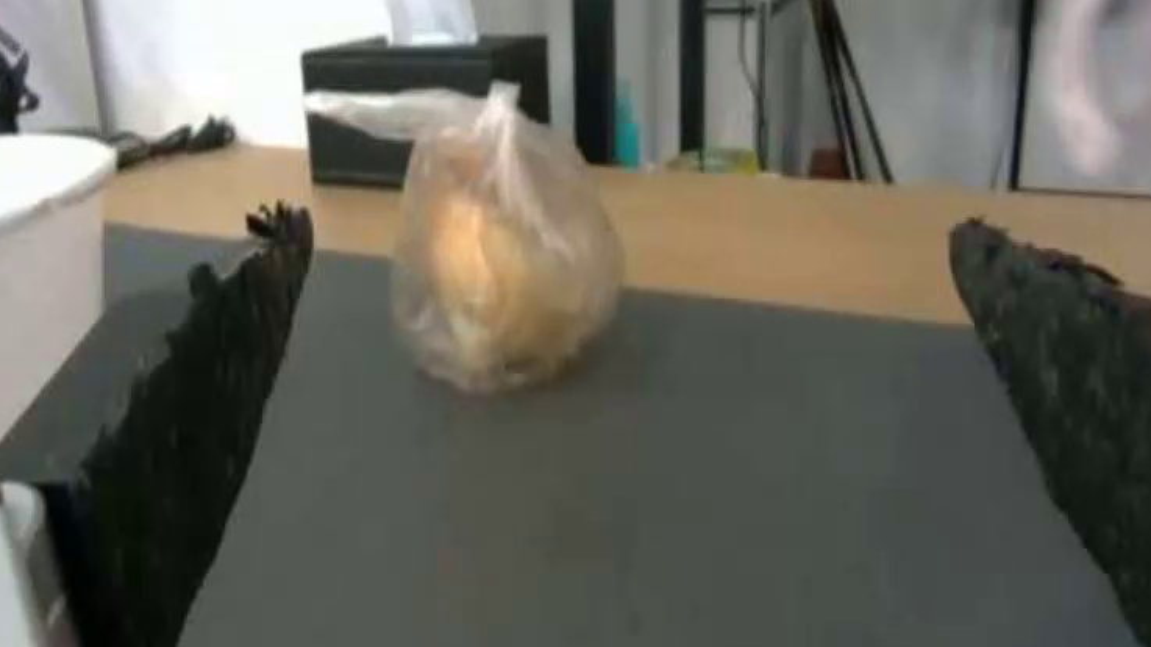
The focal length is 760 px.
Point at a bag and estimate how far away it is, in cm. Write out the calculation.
Location: (498, 258)
Opposite edges: (392, 252), (588, 171)
Span in the image = √((588 − 392)² + (252 − 171)²) = 212 px
Real span ≈ 10.0 cm
Distance from the camera = focal length × real span ÷ span in the image = 760 × 10.0 ÷ 212 = 35.8 cm
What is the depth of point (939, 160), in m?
2.69
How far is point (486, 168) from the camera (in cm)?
33.0
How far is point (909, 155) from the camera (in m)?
2.72
